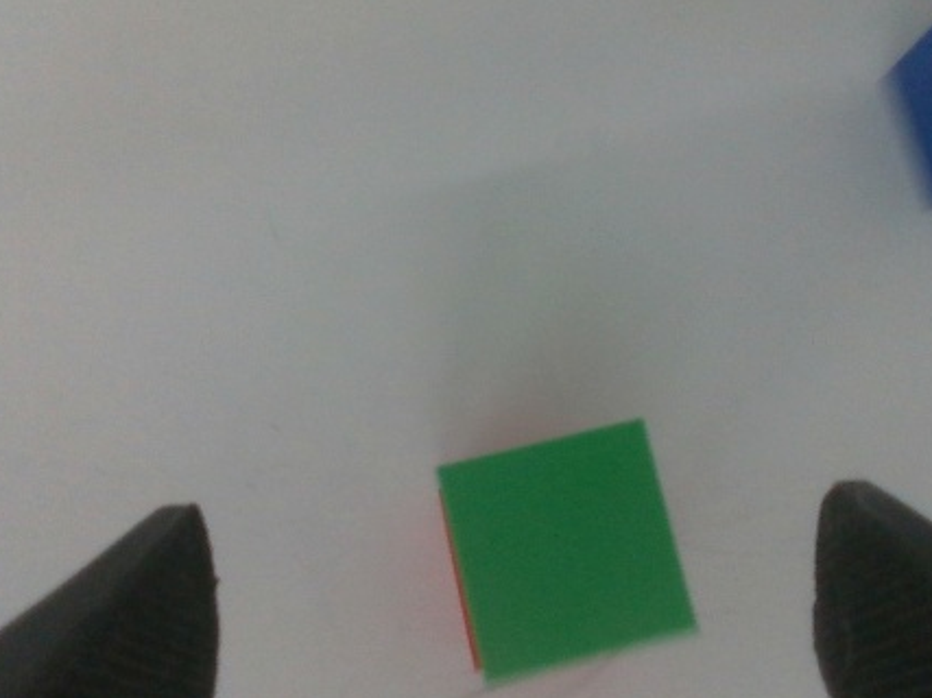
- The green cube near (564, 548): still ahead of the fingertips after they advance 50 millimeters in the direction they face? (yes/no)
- Yes.
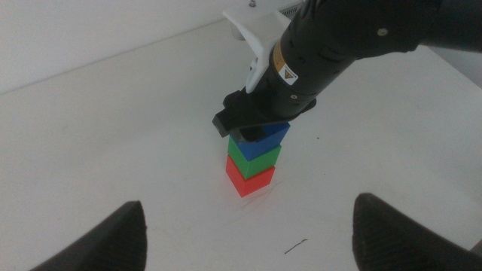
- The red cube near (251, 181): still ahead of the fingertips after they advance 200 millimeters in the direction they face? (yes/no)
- Yes.
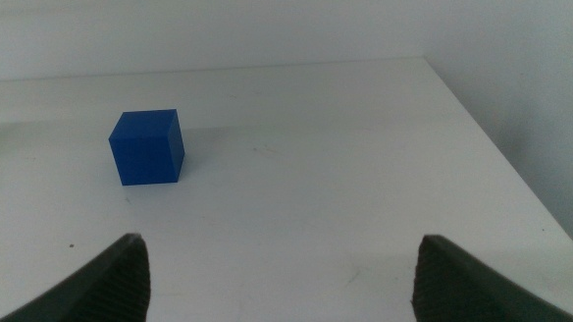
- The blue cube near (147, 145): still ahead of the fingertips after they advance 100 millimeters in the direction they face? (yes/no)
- Yes.
